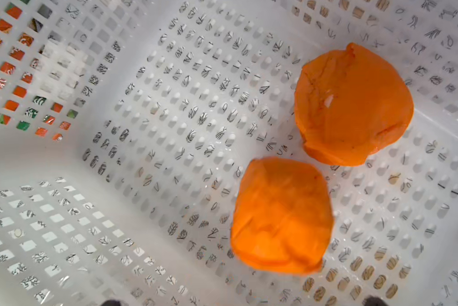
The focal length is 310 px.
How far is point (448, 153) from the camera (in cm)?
22.3
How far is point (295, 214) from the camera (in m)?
0.175
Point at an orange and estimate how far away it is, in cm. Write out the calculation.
Position in the image: (354, 100)
Endpoints: (302, 136), (396, 71)
Apparent size = sqrt((396 - 302)^2 + (136 - 71)^2) = 114 px
Physical size: about 6.6 cm
Distance = focal length * physical size / apparent size = 310 * 6.6 / 114 = 17.9 cm
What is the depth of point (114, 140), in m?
0.260
